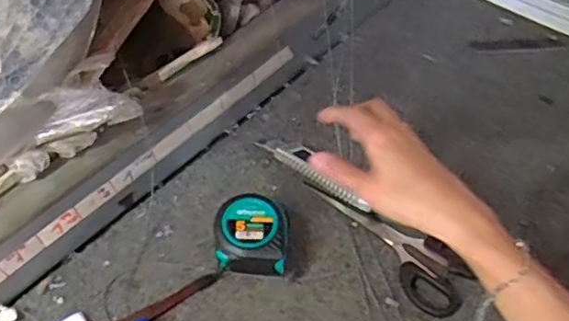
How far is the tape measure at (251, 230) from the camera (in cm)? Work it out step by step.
Edges: (251, 193), (251, 274)
True span: about 6.9 cm
Span in pixels = 274 - 193 = 81 px
Focal length: about 610 px
Depth = focal length * true span / span in pixels = 610 * 6.9 / 81 = 52.0 cm
